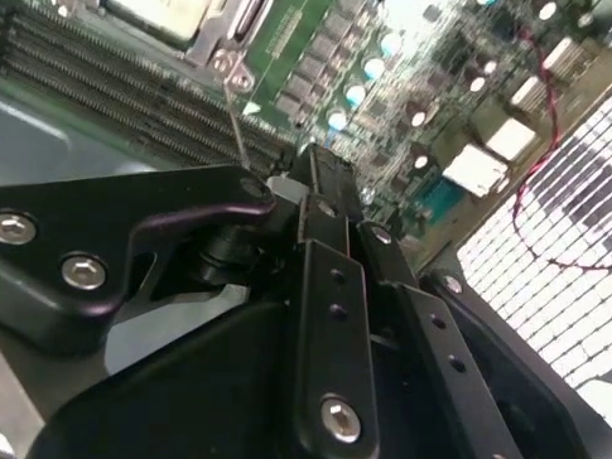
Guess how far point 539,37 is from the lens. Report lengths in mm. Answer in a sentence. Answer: Point 539,37 has a depth from the camera of 208 millimeters.
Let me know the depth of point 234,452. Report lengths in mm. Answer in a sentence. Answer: From the viewpoint of this photo, point 234,452 is 62 millimeters away.
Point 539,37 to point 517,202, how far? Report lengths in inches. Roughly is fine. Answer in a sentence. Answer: From point 539,37 to point 517,202 it is 3 inches.
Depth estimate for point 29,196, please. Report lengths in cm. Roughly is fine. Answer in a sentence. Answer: Relative to the camera, point 29,196 sits at a depth of 8 centimeters.
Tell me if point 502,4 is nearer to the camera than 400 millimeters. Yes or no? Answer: Yes.
